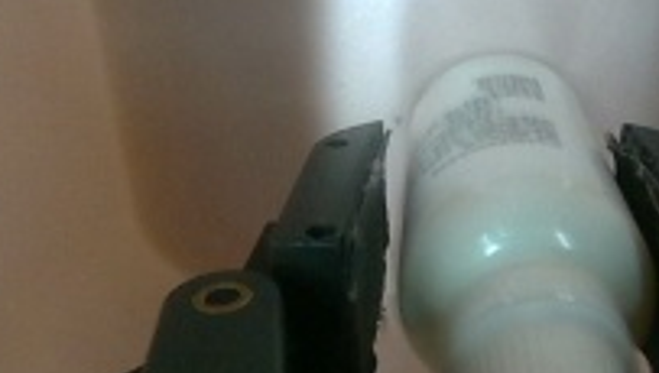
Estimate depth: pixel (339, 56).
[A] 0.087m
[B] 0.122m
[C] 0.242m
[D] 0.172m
B
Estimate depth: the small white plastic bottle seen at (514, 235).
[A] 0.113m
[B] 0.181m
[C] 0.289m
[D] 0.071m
D
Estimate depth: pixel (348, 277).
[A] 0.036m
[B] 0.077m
B
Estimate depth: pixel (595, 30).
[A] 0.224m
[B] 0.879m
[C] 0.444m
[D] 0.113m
D
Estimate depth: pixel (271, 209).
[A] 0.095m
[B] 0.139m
B
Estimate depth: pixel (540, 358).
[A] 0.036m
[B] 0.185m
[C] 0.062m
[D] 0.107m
C
